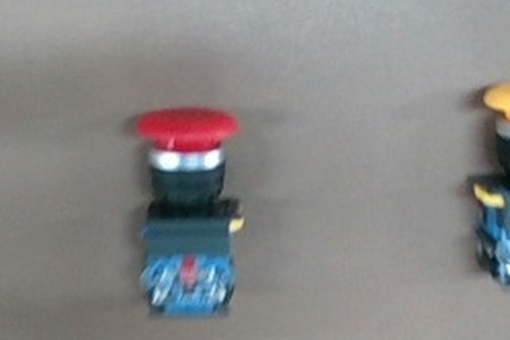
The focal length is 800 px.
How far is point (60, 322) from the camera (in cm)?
33.9
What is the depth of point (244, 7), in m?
0.303
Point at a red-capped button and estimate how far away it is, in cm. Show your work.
Location: (185, 128)
Edge pixels: (138, 130), (236, 130)
Size in pixels = 236 − 138 = 98 px
Real size ≈ 3.6 cm
Depth = focal length × real size ÷ size in pixels = 800 × 3.6 ÷ 98 = 29.4 cm
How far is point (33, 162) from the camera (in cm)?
31.9
